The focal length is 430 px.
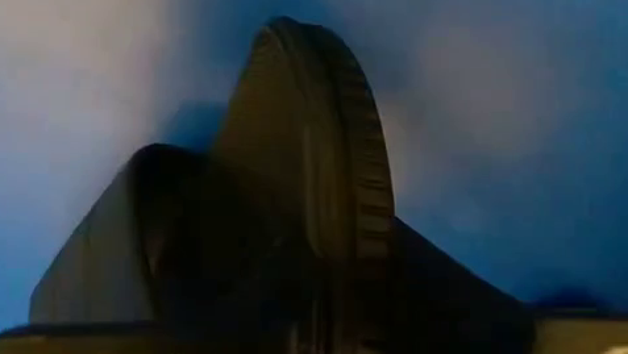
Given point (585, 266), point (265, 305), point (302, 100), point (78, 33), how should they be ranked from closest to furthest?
point (265, 305), point (302, 100), point (78, 33), point (585, 266)

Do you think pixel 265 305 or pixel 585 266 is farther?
pixel 585 266

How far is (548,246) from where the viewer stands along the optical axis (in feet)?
0.666

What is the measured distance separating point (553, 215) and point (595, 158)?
30 mm

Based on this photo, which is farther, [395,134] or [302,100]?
[395,134]

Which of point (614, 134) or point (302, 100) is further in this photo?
point (614, 134)

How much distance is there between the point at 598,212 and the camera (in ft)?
0.645

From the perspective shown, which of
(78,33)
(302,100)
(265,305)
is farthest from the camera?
(78,33)

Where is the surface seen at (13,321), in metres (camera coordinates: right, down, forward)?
(-0.129, 0.062, 0.184)

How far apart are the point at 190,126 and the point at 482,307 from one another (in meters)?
0.122

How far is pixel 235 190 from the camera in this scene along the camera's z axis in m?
0.118

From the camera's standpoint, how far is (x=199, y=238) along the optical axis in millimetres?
131

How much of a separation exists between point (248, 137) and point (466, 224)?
0.118 m

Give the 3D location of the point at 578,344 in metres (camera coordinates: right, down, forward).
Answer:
(0.023, 0.014, 0.037)

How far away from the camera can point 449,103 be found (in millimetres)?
163

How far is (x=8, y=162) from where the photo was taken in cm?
15.3

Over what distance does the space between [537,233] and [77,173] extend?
0.648 ft

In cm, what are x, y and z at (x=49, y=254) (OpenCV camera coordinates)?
(-10.7, 3.1, 17.2)

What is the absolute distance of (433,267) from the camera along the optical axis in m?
0.076

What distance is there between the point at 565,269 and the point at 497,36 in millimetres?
126

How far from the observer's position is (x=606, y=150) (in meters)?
0.181

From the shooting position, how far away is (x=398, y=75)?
0.156 m
